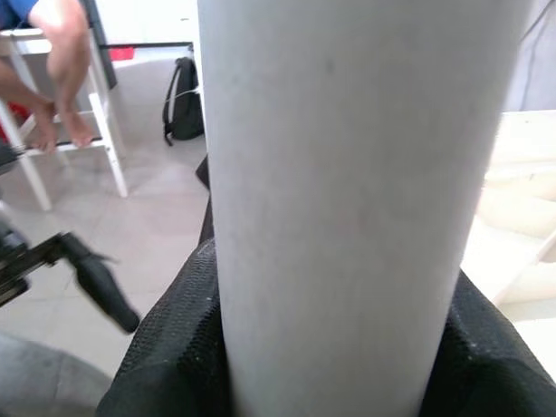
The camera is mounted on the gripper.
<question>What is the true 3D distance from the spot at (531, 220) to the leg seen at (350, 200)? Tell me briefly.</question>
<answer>13.8 inches or so.</answer>
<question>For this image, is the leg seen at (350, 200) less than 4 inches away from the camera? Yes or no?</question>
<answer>Yes.</answer>
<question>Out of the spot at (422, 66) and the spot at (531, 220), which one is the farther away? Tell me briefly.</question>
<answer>It would be the spot at (531, 220).</answer>
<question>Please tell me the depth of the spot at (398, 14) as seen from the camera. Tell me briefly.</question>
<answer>It's roughly 1.6 inches from the lens.</answer>
